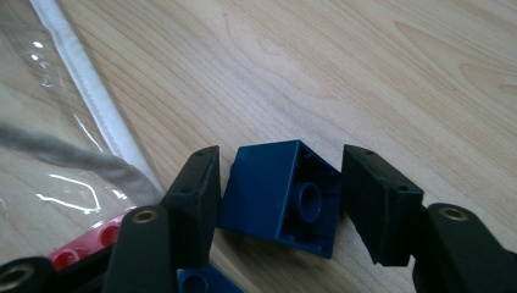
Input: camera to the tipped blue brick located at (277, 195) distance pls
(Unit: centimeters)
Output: 7.6 cm
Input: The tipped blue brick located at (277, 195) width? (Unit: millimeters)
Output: 37 mm
